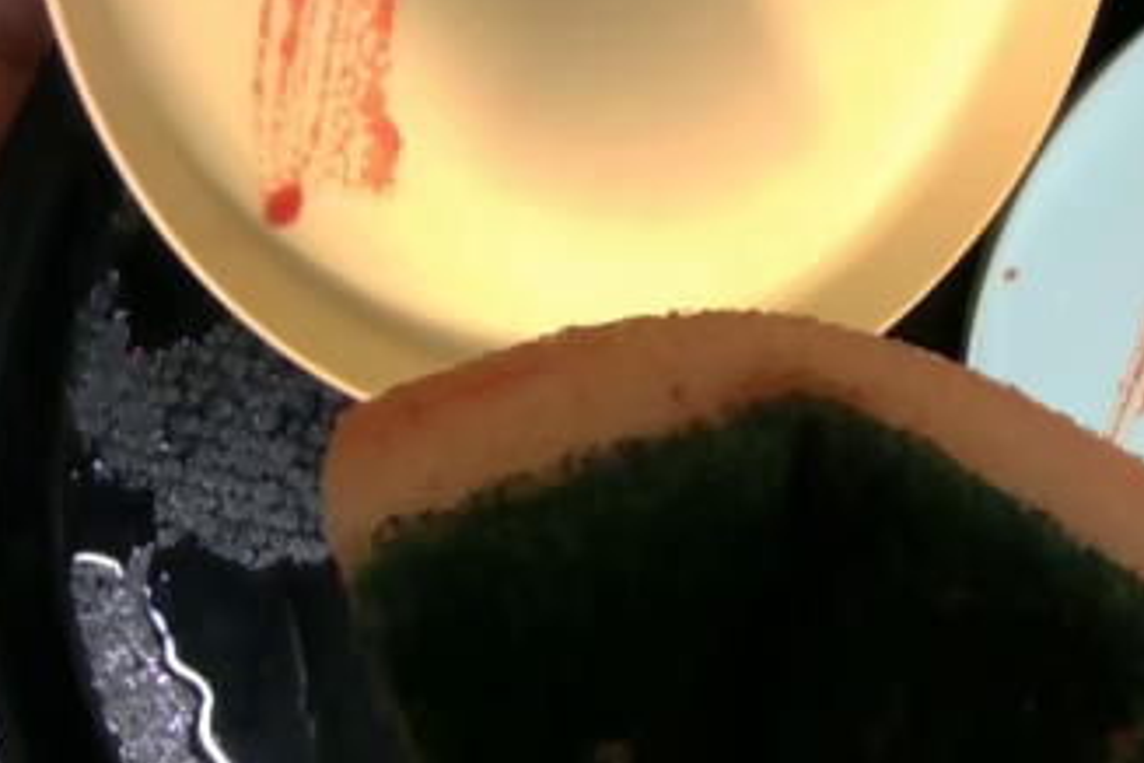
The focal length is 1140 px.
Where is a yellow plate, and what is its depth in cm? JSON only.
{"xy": [533, 71], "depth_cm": 19.9}
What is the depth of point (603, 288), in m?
0.22
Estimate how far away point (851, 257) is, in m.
0.23
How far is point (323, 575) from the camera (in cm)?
23.0
